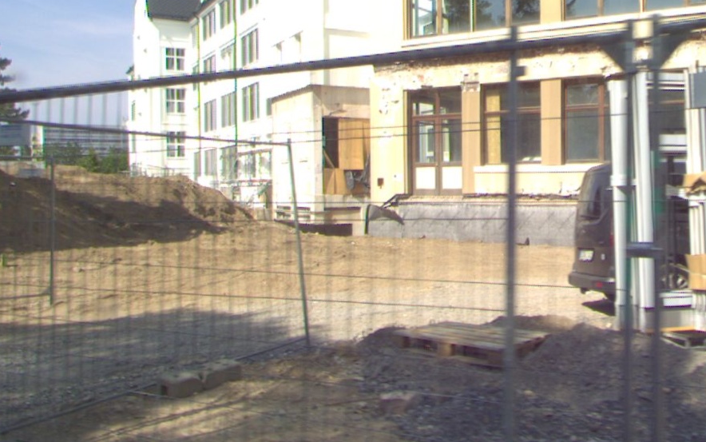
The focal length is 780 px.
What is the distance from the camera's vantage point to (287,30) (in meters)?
42.2

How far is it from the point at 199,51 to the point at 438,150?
184ft

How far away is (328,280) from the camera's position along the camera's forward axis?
13616mm

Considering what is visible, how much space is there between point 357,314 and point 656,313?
4.21 metres

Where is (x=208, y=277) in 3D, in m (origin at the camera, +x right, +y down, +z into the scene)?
(-2.37, 0.92, 14.03)

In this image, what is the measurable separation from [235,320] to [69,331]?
1.78m

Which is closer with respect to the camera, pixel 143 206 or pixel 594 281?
pixel 594 281

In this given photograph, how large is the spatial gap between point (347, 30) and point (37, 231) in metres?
22.3

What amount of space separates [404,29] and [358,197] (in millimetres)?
14349

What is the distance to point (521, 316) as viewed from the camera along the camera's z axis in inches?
369

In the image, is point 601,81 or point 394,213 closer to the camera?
point 601,81

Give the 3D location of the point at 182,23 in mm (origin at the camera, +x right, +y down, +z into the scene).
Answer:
(-16318, -18670, 81032)

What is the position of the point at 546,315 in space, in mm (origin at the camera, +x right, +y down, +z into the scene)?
(2366, 1113, 9393)

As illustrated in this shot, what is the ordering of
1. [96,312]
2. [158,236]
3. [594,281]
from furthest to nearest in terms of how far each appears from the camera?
1. [158,236]
2. [96,312]
3. [594,281]

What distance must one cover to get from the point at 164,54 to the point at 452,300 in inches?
2914

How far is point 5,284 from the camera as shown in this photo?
13.3m

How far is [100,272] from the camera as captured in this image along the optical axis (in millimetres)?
14476

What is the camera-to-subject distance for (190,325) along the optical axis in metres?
9.80

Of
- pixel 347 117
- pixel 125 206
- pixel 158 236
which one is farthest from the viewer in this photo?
pixel 347 117

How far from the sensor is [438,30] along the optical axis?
86.5 ft

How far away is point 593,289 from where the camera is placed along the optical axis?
28.9ft

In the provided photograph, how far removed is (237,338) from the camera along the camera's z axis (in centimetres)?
874

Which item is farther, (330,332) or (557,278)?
(557,278)
